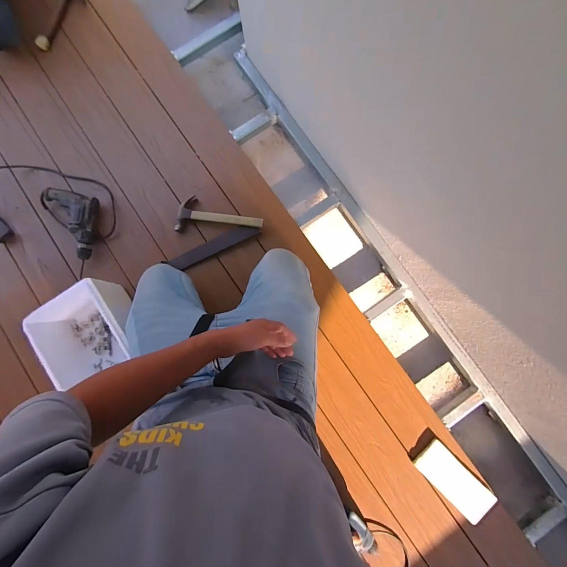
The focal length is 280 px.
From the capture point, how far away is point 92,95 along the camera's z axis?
1029mm

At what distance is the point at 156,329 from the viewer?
65.4cm

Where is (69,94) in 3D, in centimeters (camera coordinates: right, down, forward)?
(-77.5, -68.7, 103.3)

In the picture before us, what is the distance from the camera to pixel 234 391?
18.29 inches

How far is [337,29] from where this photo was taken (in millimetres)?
801

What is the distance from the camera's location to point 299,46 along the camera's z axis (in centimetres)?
88.5

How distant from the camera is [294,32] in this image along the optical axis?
2.858 ft

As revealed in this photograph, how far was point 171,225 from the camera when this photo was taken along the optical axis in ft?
3.107

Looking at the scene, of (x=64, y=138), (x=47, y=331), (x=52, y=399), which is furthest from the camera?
(x=64, y=138)

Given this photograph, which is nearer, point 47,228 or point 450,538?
point 450,538

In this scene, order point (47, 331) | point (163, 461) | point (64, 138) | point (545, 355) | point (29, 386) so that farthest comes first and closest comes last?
point (64, 138) > point (29, 386) > point (47, 331) > point (545, 355) > point (163, 461)

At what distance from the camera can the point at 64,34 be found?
105.7 cm

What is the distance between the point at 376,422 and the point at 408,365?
0.252 meters

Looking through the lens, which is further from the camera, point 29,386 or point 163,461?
point 29,386

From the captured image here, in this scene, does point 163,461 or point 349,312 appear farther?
point 349,312

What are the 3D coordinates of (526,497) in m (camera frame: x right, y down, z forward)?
(0.788, 0.695, 0.923)

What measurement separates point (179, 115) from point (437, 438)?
4.468ft

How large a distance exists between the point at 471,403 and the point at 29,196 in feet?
5.295

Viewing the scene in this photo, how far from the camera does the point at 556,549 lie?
0.889 meters

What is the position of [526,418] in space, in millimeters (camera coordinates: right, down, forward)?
(733, 409, 859)

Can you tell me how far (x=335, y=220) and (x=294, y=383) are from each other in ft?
2.304

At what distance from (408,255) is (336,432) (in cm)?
58.8

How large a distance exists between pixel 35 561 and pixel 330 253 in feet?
3.324
